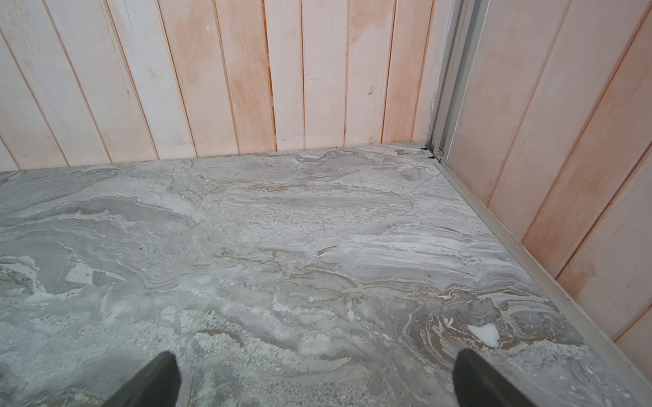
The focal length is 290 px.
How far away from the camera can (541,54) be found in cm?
31.8

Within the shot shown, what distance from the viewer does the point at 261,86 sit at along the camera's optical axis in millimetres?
439

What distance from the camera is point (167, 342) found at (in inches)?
8.37

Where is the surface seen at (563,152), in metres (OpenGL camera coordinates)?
(0.244, 0.049, -0.303)

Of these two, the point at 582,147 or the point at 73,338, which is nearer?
the point at 73,338

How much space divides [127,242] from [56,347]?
10.9 centimetres

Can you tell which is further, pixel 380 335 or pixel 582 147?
pixel 582 147

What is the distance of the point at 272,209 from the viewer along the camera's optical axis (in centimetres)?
34.1

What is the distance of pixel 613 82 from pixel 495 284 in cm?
19.1

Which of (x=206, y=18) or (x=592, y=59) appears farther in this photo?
(x=206, y=18)

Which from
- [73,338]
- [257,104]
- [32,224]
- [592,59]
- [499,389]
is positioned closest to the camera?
[499,389]

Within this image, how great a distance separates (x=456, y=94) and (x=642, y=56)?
8.83 inches

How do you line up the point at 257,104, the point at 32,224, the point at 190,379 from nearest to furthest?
the point at 190,379 < the point at 32,224 < the point at 257,104

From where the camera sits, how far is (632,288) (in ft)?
0.830

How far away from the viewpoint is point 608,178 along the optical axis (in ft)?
0.868

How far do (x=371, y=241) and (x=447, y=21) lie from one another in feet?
1.109

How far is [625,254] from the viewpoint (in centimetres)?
25.6

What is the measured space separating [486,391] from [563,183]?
0.310 m

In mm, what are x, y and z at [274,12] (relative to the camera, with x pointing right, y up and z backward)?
(-73, 247, -390)

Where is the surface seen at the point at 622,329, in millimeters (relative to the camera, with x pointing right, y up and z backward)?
(262, -104, -263)

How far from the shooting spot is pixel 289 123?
473 mm

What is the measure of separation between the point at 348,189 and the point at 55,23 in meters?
0.440

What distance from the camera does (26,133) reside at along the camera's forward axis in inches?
16.77
